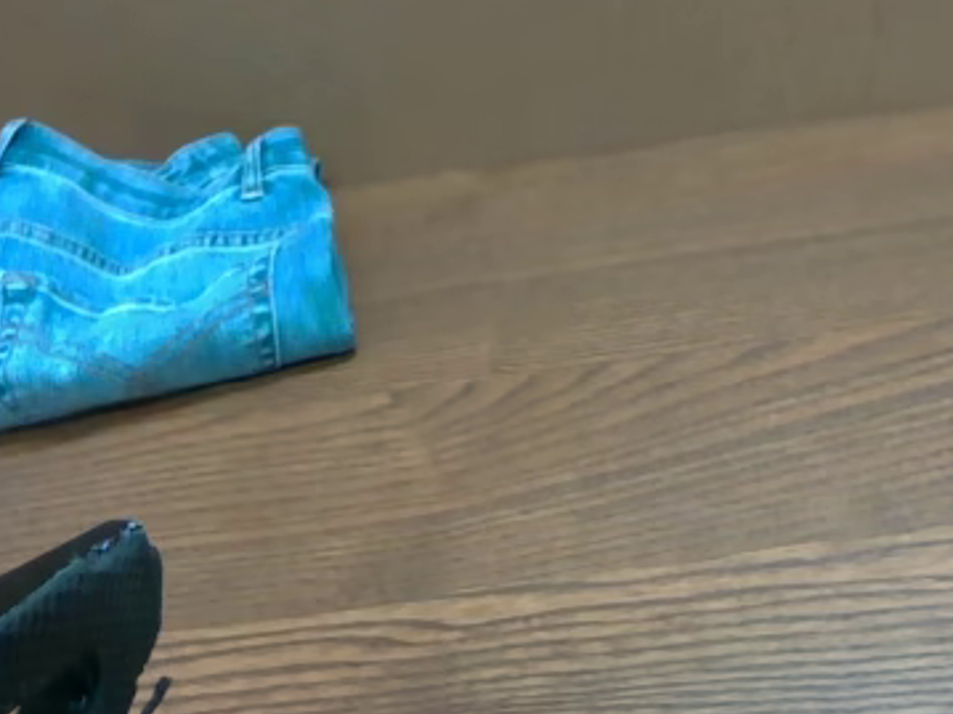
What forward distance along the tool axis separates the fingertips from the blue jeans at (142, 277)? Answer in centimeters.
32
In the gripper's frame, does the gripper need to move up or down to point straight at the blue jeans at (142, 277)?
down
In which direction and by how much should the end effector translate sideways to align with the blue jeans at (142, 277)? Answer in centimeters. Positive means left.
+22
